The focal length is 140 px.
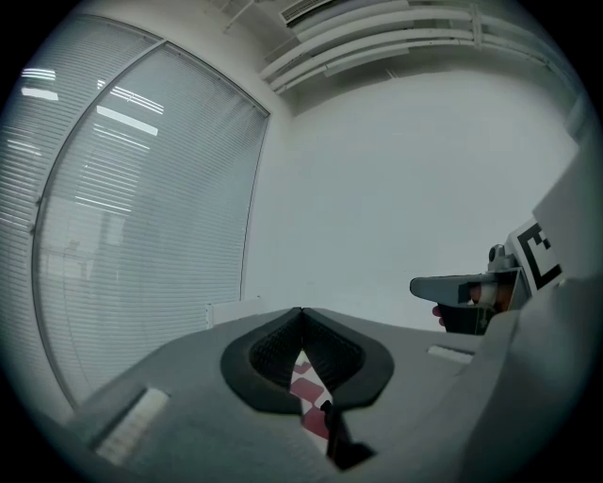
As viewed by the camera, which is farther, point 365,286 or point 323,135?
point 323,135

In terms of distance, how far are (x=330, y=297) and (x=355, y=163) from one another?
2.717ft

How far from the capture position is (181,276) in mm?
537

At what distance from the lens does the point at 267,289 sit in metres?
0.95

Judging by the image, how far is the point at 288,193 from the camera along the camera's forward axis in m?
1.05

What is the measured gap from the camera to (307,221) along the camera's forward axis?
3.021 feet

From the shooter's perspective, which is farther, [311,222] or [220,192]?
[311,222]

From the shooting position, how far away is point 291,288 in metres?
0.90

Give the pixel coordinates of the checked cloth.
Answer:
[306,387]

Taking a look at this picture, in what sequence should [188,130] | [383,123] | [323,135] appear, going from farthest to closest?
[323,135] > [383,123] > [188,130]

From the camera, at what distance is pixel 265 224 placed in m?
0.97

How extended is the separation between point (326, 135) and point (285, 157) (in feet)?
1.31

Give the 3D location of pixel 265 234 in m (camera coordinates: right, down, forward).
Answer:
(-0.253, -0.042, 0.963)

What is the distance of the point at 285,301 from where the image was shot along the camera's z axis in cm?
90.2

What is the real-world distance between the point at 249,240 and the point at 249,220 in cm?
12.6

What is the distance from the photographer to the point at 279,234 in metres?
1.03

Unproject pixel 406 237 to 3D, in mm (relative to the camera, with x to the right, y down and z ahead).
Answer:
(511, -16, 603)

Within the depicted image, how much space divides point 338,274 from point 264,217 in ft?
2.01
